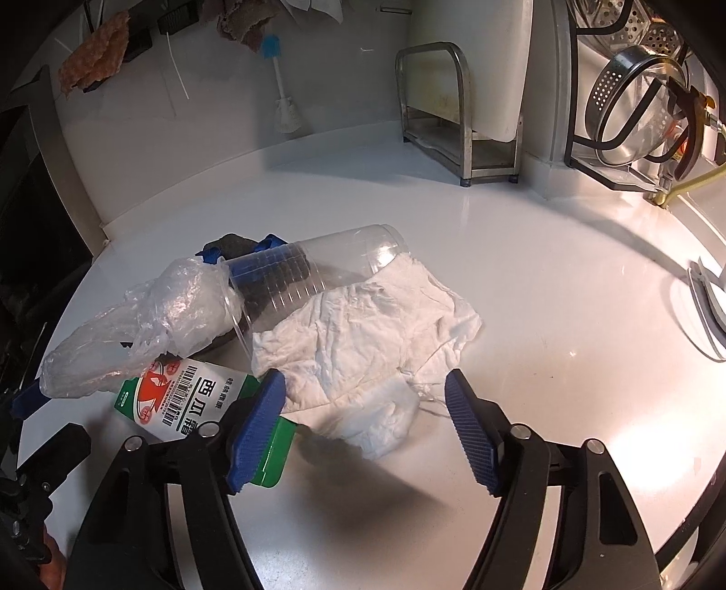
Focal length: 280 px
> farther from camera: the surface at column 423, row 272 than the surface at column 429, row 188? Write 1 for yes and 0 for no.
0
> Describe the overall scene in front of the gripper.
A glossy white counter holds a small pile of items, including a crumpled white cloth, a clear plastic container, a clear plastic bag and a green-and-white box. Behind them, a white board stands in a metal rack, and metal kitchen utensils hang at the upper right. A black gripper with blue fingertips reaches in from the bottom.
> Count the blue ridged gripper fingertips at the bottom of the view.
There are two blue ridged fingertips.
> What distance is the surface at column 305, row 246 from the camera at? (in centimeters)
14.0
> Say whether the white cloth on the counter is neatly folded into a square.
No, it's crumpled.
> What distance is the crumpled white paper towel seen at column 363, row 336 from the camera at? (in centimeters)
11.4
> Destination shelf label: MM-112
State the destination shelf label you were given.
MM-112
